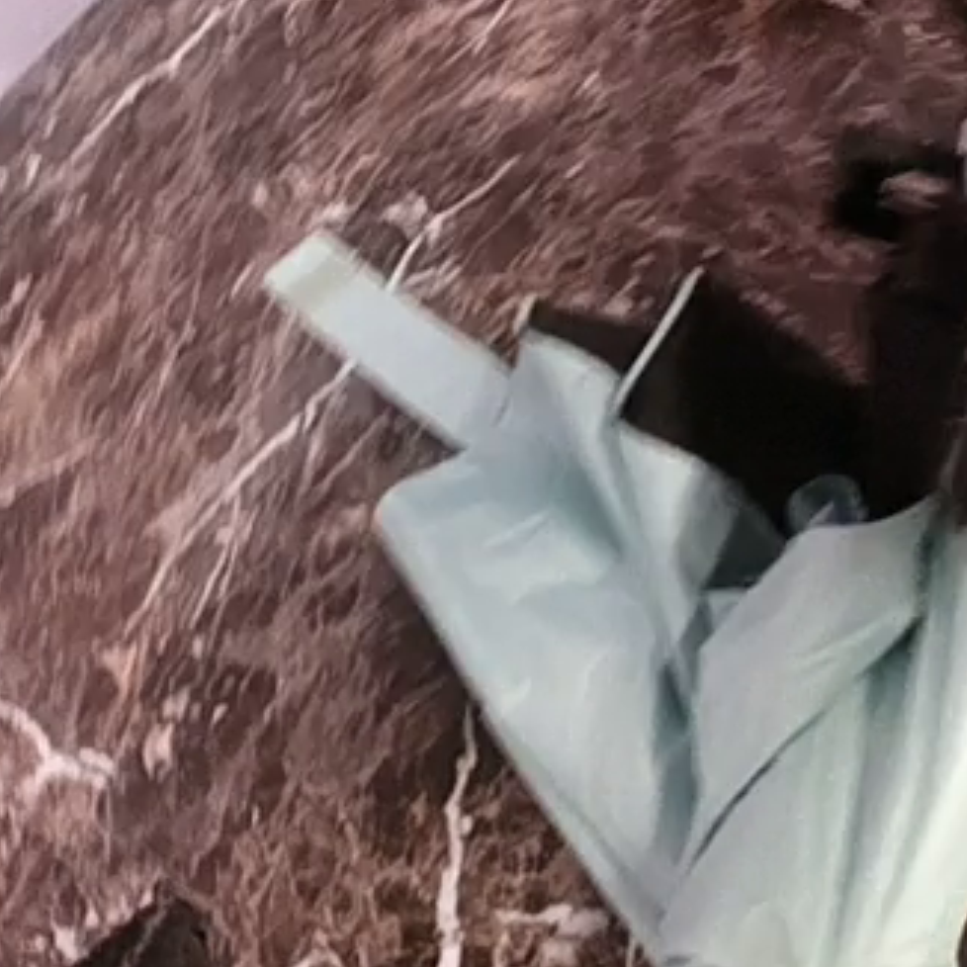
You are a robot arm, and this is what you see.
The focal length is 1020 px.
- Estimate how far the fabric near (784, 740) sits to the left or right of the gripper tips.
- Right: 3.5cm
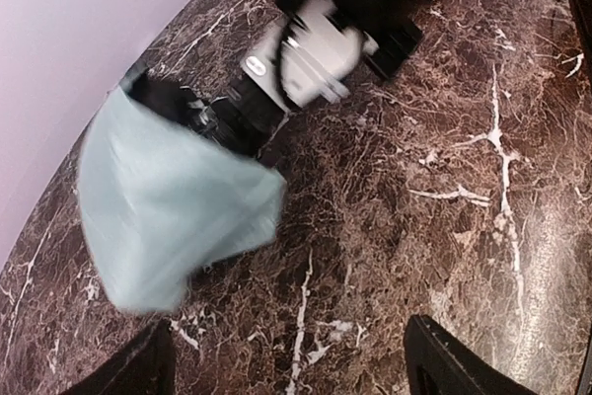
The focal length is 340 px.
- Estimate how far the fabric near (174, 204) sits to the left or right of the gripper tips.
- Left: 6.5cm
